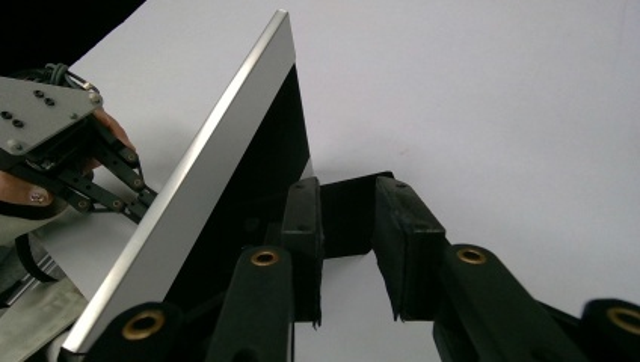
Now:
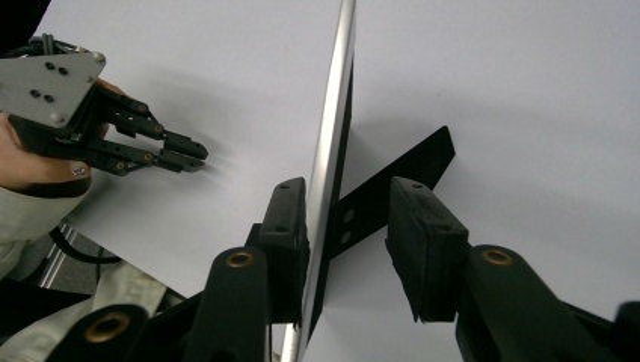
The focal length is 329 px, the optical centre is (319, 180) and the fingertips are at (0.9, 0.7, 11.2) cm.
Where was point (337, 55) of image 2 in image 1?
[252, 56]
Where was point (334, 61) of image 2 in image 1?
[247, 60]
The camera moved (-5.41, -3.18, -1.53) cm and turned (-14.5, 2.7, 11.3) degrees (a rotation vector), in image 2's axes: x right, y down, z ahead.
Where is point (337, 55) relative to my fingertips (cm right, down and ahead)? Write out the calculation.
Same point in image 1: (252, 56)
Lens distortion: small
Corrected for the turn = (252, 56) rotated by (14.5, -2.7, -11.3) degrees = (190, -33)
Shift in x = 190 - 337 = -147 px
Pixels from centre = 190 - 319 = -129 px
Depth = (focal length · move right - pixels from centre · move ahead) / shift = (329 · (-5.41) - (-129) · (-1.53)) / (-147) = (-1779.89 - 197.37) / (-147) = -1977.26 / (-147) = 13.5 cm
Right of the camera = (x - centre x) · depth / focal length = (337 - 319) · 13.5 / 329 = 0.7 cm
Down from the camera = (y - centre y) · depth / focal length = (55 - 180) · 13.5 / 329 = -5.1 cm
Offset = (right, down, depth) - fingertips = (0.7, -5.1, 13.5) - (0.9, 0.7, 11.2) = (-0.2, -5.8, 2.3) cm
Is that point where the fingertips would close? no
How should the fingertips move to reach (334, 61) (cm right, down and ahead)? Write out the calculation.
Same point in image 1: (247, 60)
Lens distortion: small
Corrected for the turn = (247, 60) rotated by (14.5, -2.7, -11.3) degrees = (185, -27)
Shift in x = 185 - 334 = -149 px
Pixels from centre = 185 - 319 = -134 px
Depth = (focal length · move right - pixels from centre · move ahead) / shift = (329 · (-5.41) - (-134) · (-1.53)) / (-149) = (-1779.89 - 205.02) / (-149) = -1984.91 / (-149) = 13.3 cm
Right of the camera = (x - centre x) · depth / focal length = (334 - 319) · 13.3 / 329 = 0.6 cm
Down from the camera = (y - centre y) · depth / focal length = (61 - 180) · 13.3 / 329 = -4.8 cm
Offset = (right, down, depth) - fingertips = (0.6, -4.8, 13.3) - (0.9, 0.7, 11.2) = (-0.3, -5.5, 2.1) cm
Is that point where the fingertips would close? no
